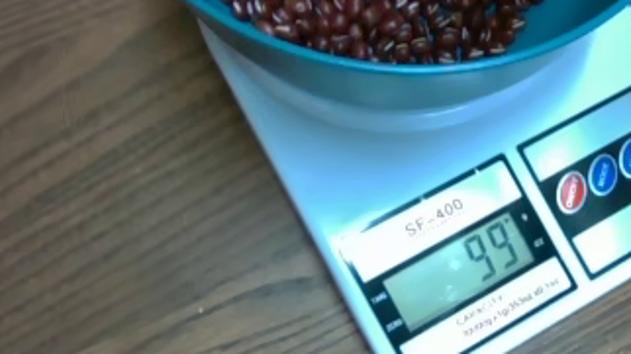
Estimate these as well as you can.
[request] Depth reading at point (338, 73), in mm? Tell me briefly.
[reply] From the lens, point (338, 73) is about 157 millimeters away.
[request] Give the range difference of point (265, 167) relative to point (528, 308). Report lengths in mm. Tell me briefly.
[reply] The camera's distance to point (265, 167) is greater than its distance to point (528, 308) by 40 millimeters.
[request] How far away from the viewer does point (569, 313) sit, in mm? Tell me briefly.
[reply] Measured from the camera, point (569, 313) is 225 millimeters away.
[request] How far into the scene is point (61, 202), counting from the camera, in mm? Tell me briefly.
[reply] The z-distance from the camera to point (61, 202) is 254 millimeters.
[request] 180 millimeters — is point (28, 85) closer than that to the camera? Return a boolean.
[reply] false
